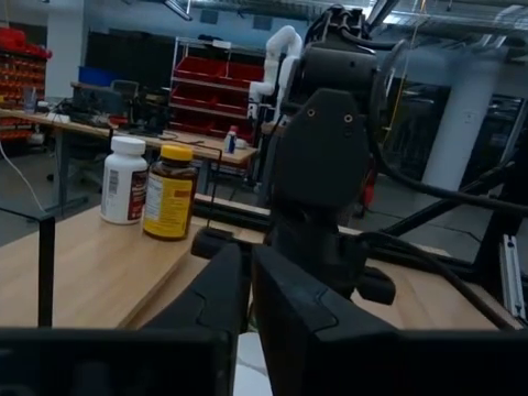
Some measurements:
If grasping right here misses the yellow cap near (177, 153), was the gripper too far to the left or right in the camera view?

right

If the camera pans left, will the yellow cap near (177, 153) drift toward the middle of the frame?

yes

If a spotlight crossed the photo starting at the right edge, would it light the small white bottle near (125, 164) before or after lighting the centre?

after

